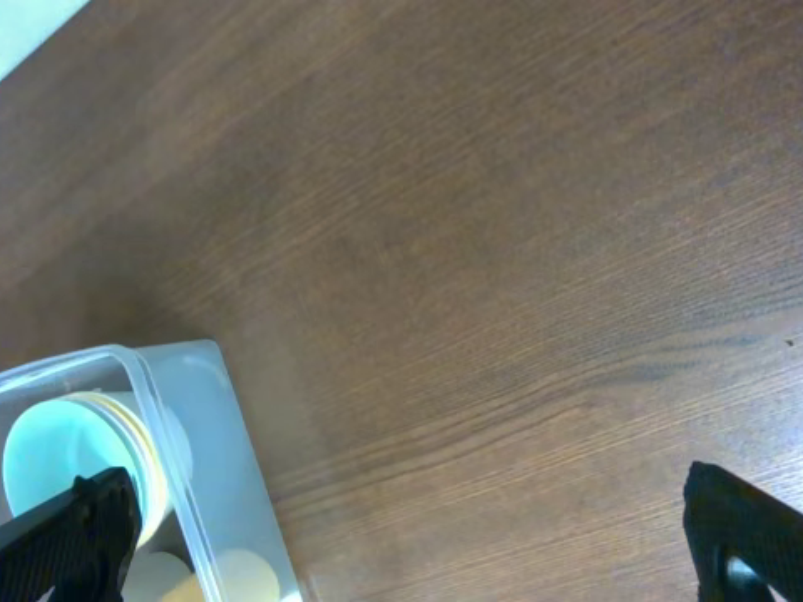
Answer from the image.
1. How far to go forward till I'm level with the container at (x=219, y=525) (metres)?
0.173
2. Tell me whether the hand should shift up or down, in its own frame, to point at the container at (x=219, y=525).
down
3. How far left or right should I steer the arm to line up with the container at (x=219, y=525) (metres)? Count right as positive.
-0.111
